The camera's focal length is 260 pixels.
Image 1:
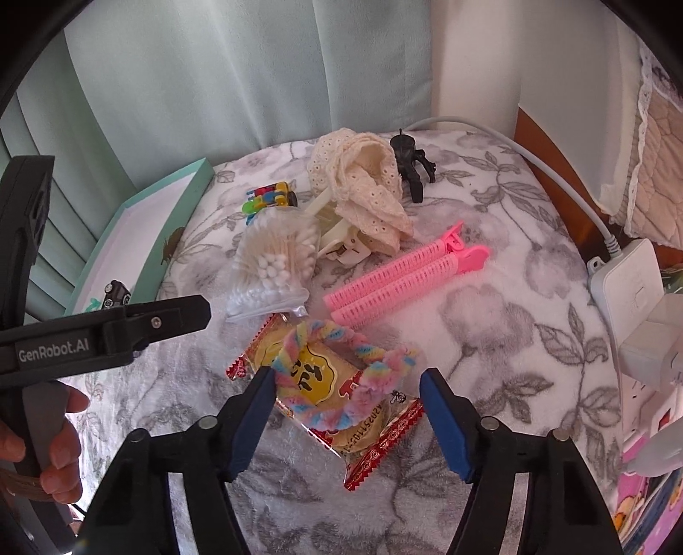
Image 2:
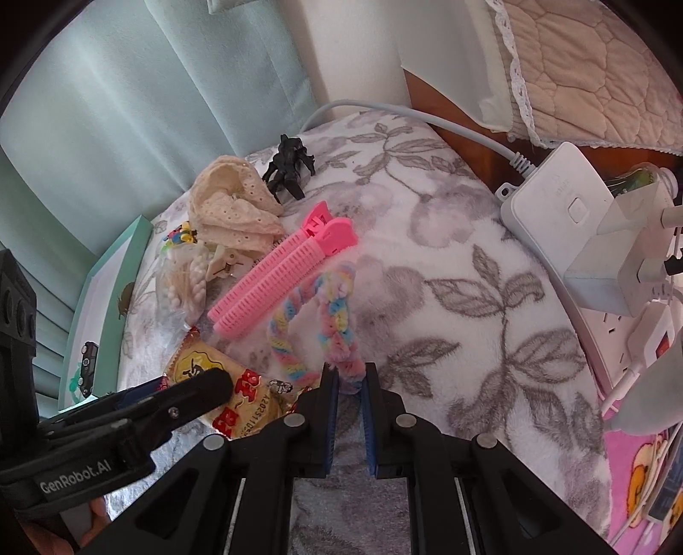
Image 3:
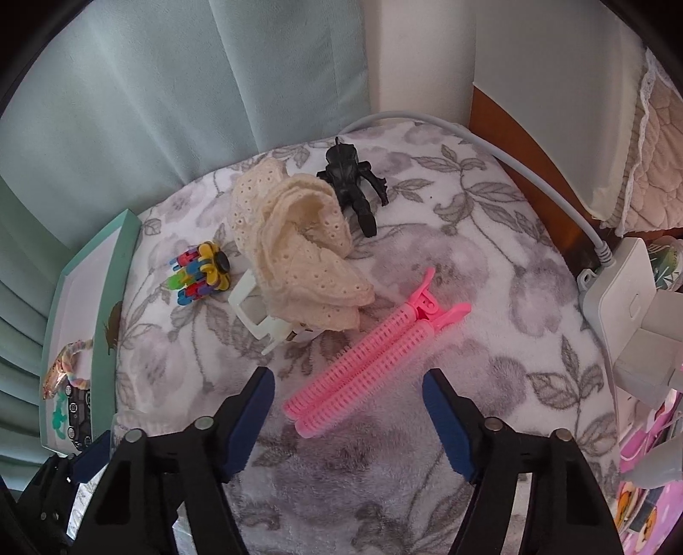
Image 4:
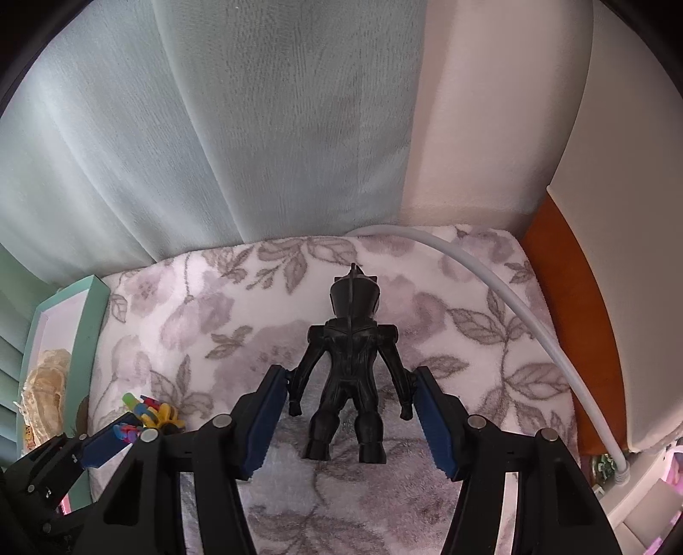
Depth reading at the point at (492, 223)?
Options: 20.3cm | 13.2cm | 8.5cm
20.3cm
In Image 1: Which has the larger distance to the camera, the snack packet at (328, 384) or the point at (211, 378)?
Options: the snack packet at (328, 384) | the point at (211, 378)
the point at (211, 378)
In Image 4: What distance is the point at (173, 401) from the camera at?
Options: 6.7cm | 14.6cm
14.6cm
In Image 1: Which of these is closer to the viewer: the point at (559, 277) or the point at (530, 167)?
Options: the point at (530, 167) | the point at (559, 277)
the point at (559, 277)
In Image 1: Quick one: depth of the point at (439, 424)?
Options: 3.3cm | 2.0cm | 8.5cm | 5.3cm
8.5cm
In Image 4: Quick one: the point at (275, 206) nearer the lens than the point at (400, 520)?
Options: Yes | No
No
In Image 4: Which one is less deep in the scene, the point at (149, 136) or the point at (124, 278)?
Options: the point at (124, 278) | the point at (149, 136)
the point at (149, 136)
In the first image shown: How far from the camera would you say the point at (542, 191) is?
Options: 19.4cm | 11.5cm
19.4cm
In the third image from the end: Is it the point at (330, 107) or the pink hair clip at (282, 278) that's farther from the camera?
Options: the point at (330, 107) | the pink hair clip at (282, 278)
the point at (330, 107)
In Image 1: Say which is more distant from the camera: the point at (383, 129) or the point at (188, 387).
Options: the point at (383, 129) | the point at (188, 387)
the point at (383, 129)
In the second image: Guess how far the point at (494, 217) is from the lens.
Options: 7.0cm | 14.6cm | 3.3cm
14.6cm
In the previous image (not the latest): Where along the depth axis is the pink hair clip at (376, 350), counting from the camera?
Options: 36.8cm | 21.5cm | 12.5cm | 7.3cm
12.5cm
